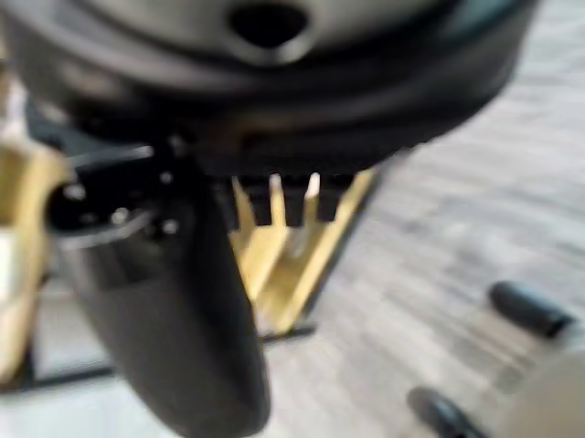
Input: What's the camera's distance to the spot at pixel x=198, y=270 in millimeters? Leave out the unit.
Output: 59
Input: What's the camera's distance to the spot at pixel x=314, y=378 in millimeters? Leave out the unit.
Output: 805
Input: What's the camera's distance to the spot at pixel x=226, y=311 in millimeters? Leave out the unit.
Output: 66
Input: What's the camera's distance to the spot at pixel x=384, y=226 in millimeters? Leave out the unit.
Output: 749
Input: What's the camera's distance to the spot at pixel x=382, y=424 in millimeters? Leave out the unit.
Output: 657
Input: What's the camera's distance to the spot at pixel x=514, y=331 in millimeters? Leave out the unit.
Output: 535
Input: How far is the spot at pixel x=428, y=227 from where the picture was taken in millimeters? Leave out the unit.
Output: 681
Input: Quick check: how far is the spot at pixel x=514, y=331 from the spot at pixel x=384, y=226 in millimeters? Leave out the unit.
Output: 349
